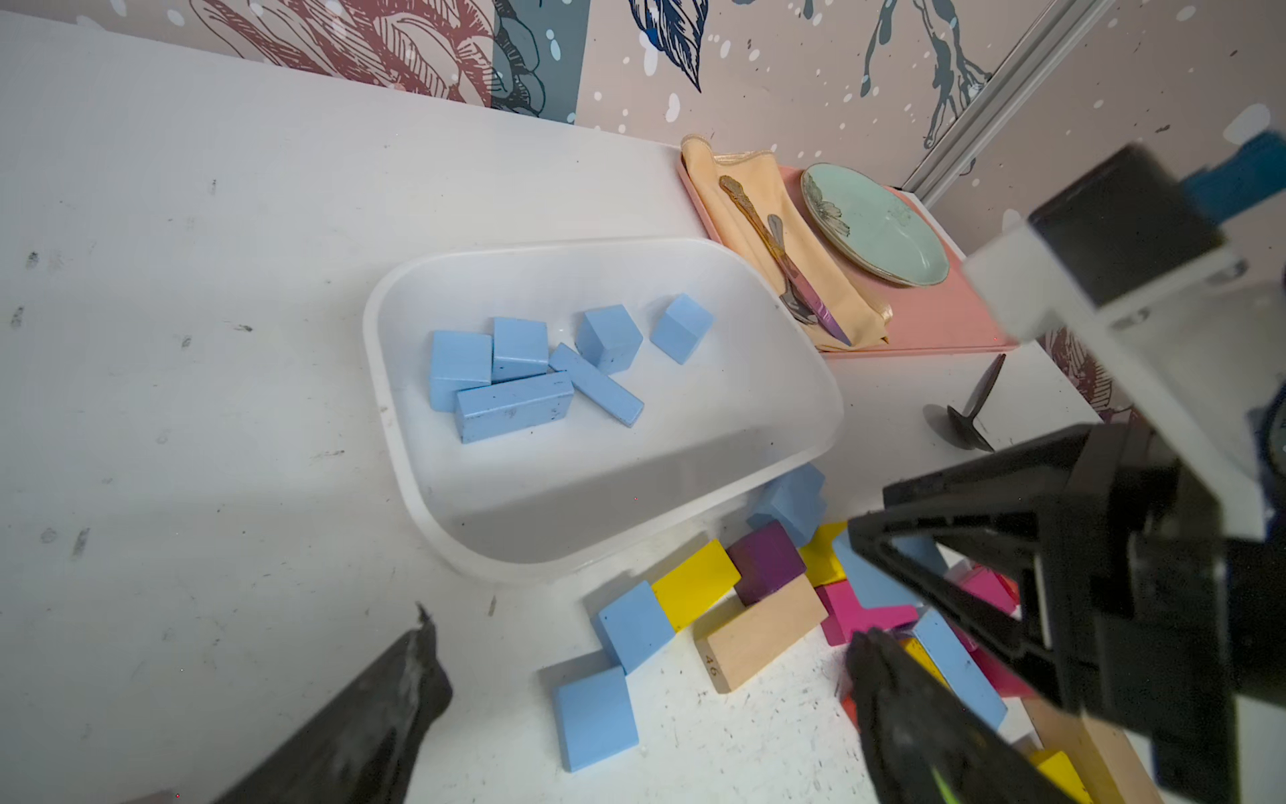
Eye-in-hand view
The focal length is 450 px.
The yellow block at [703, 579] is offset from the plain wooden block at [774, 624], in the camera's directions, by 0.037 metres to the left, 0.021 metres up and 0.002 metres forward.
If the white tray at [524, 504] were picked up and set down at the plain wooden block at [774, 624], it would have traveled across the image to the right.
